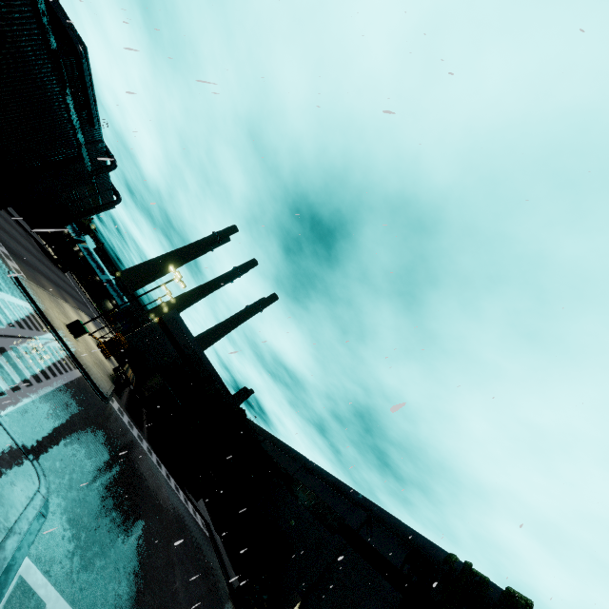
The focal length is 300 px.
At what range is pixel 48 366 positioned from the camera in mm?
15539

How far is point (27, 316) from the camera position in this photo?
58.6ft

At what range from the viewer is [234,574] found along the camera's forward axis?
24375 millimetres

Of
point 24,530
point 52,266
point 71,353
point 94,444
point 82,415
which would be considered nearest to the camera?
point 24,530

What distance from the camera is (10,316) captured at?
1521cm

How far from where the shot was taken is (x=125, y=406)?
29.1 meters

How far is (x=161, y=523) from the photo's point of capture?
16.3 meters

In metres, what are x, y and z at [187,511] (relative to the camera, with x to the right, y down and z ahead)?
(-9.52, 16.90, 24.86)

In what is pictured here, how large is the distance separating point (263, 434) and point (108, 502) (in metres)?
34.0

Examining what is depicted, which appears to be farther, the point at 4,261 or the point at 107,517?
the point at 4,261

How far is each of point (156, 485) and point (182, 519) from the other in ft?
10.5

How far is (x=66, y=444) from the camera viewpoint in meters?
11.6

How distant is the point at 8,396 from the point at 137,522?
769cm

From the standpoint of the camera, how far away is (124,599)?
8.64m

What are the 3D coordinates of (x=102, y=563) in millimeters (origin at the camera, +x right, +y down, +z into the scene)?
(-5836, 7484, 8789)

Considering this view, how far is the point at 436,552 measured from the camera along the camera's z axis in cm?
1855

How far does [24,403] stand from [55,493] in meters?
3.67

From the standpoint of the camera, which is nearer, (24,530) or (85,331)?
(24,530)

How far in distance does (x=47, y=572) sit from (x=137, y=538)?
22.0ft

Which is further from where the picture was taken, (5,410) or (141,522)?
(141,522)

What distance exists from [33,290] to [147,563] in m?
21.0

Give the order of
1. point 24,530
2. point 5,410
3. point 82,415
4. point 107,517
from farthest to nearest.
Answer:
point 82,415 > point 107,517 > point 5,410 > point 24,530

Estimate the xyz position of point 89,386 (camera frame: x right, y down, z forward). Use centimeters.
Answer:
(-1486, 570, 2109)
